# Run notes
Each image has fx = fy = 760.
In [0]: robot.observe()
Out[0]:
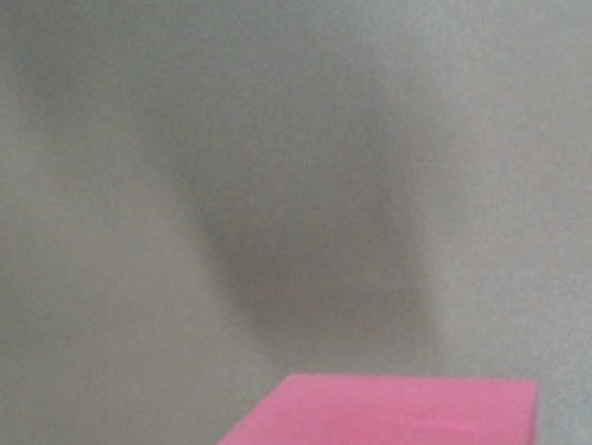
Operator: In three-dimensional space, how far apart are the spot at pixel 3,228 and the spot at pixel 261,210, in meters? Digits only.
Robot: 0.096
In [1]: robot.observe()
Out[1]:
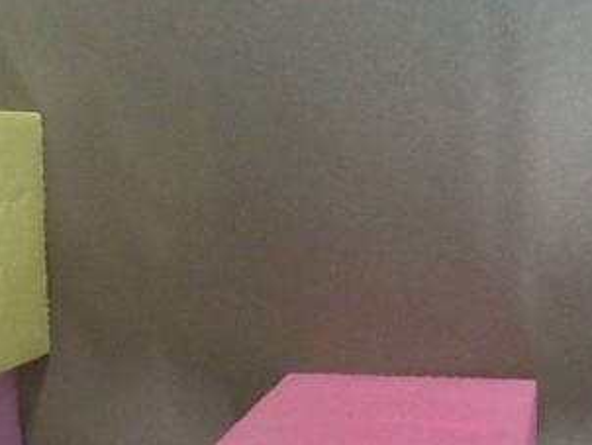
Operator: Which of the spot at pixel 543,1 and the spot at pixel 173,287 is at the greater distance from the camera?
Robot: spot at pixel 173,287
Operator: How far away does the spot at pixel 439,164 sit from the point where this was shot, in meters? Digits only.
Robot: 0.169
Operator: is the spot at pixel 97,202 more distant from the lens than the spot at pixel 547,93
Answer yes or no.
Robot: Yes.
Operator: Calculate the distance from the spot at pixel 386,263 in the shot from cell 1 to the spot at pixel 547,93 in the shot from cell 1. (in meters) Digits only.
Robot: 0.052
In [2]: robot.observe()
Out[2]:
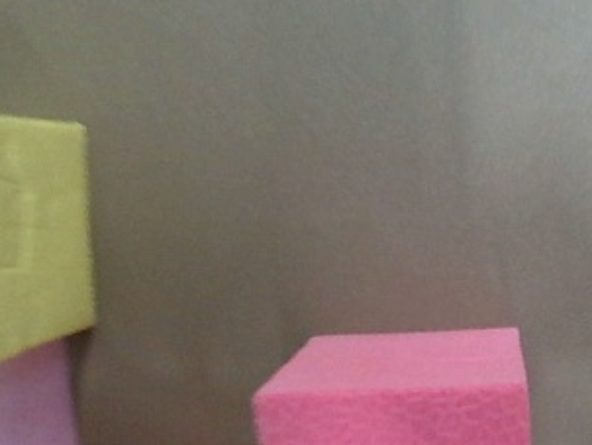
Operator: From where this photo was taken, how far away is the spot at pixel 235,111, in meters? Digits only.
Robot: 0.221
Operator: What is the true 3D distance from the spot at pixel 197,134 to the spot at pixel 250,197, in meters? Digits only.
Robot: 0.023
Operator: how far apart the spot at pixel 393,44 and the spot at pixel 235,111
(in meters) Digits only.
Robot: 0.048
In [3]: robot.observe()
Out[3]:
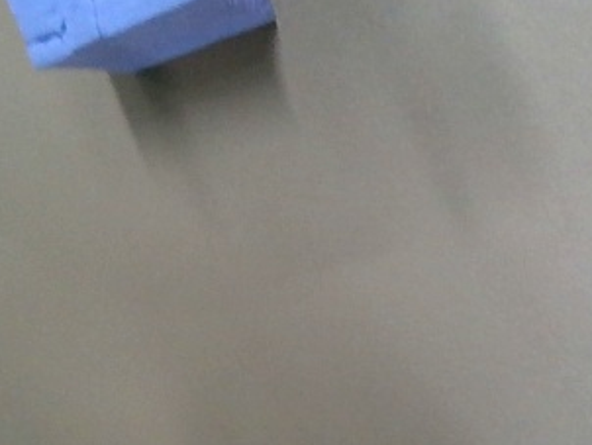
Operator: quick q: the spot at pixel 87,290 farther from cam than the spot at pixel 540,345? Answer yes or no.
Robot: Yes.
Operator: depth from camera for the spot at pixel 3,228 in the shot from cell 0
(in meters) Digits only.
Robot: 0.300
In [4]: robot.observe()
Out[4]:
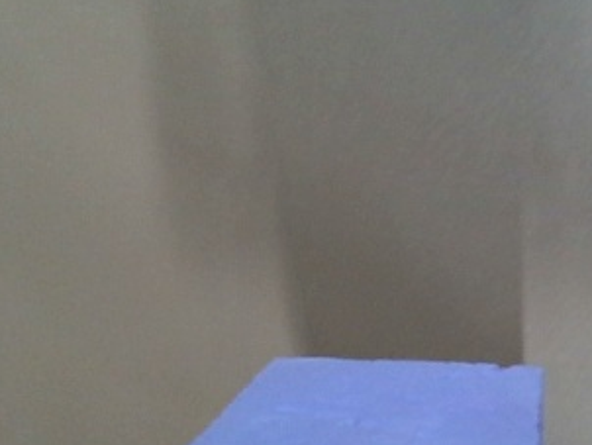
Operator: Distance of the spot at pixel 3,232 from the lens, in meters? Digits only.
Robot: 0.267
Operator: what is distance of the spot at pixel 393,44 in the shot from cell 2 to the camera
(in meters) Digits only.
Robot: 0.208
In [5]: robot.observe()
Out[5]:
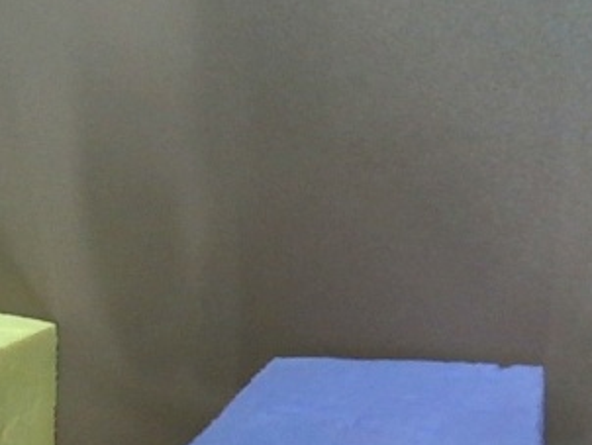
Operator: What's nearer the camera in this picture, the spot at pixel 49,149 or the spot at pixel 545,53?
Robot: spot at pixel 545,53
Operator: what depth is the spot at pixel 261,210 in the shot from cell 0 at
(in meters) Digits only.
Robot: 0.280
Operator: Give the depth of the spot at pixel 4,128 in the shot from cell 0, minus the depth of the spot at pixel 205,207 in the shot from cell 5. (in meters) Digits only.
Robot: 0.111
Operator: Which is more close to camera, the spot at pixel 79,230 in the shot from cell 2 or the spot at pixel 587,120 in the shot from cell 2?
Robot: spot at pixel 587,120 in the shot from cell 2
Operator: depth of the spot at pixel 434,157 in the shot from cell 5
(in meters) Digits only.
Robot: 0.166
